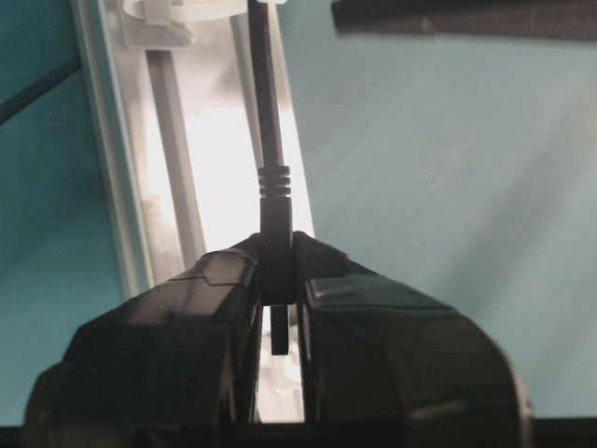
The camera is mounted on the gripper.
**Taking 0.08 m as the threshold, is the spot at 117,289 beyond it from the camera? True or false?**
True

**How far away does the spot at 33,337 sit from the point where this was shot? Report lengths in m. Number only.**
0.179

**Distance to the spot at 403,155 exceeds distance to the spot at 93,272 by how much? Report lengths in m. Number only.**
0.073

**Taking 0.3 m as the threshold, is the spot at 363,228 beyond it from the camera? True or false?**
False

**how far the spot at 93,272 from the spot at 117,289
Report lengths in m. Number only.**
0.010

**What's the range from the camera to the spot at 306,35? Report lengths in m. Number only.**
0.238

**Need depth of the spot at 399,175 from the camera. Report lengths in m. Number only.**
0.261

